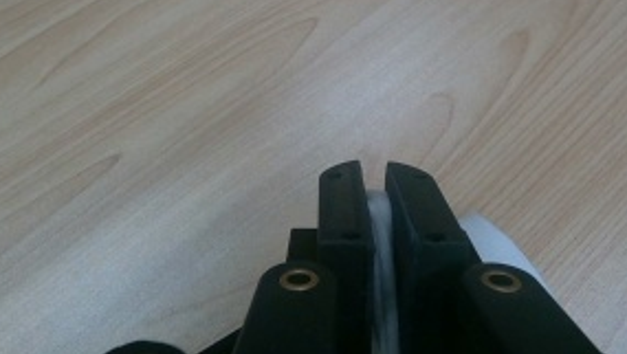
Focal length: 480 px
From this vantage point, how far off is the cloth at pixel (x=489, y=236)?
=> about 13.3 cm
For my depth test, please say which of the spot at pixel (x=555, y=7) and the spot at pixel (x=456, y=286) is the farther object.
=> the spot at pixel (x=555, y=7)
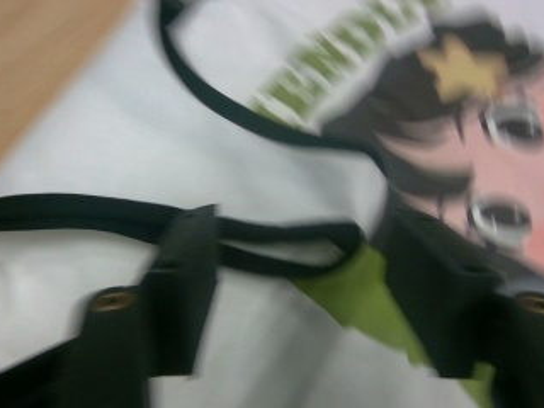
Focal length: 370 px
From this vantage point, how far off is the black-trimmed strap at pixel (x=284, y=232)?
=> about 13.1 cm
For my depth test, please say which of the spot at pixel (x=306, y=347) and the spot at pixel (x=308, y=162) is the farther object.
=> the spot at pixel (x=308, y=162)
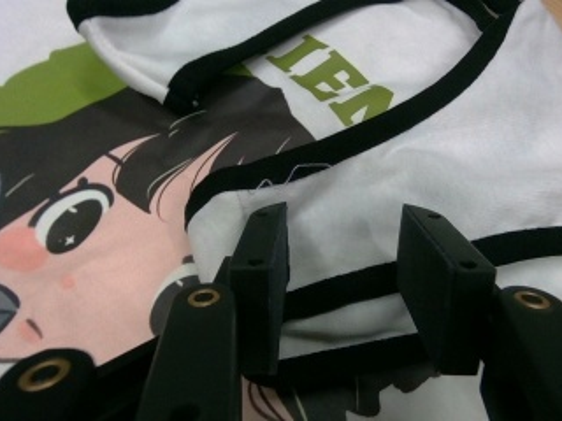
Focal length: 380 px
From this vantage point, how far off is the black-trimmed strap at pixel (x=552, y=241)?
=> about 9.4 cm
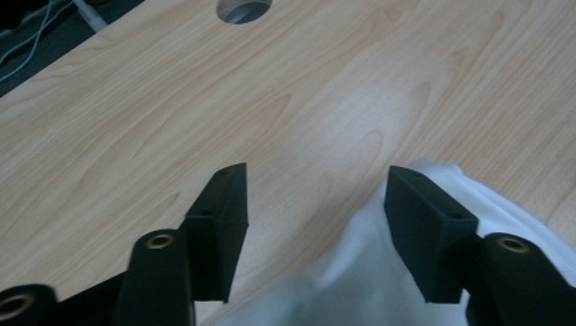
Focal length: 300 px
From this vantage point, how far off is the spot at pixel (x=25, y=207)?
=> about 19.9 cm
